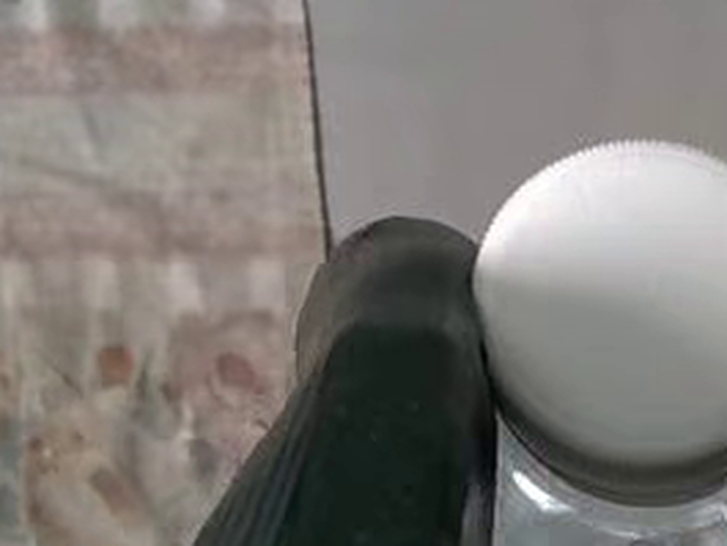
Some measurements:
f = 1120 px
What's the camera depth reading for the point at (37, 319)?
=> 739 mm
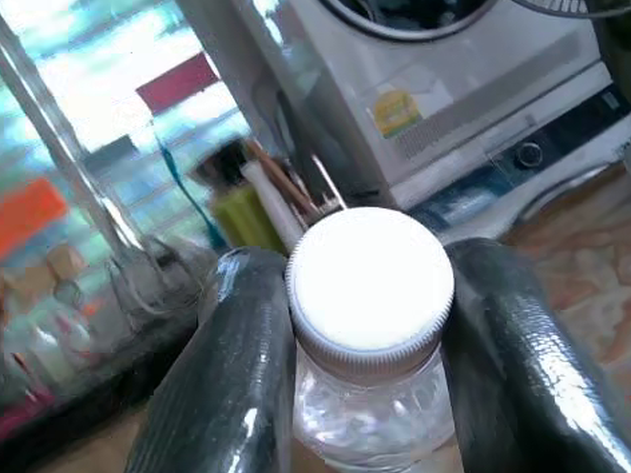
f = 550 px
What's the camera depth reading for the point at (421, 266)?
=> 88 mm
